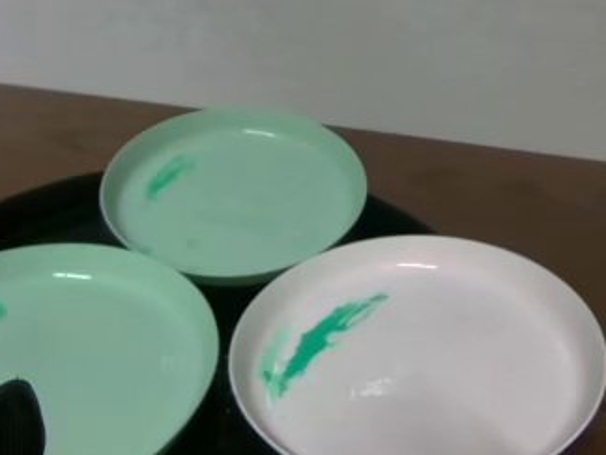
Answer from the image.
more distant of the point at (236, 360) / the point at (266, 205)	the point at (266, 205)
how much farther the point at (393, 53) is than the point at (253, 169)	94 millimeters
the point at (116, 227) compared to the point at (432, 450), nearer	the point at (432, 450)
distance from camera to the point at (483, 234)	477 millimeters
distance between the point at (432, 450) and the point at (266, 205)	226 millimeters
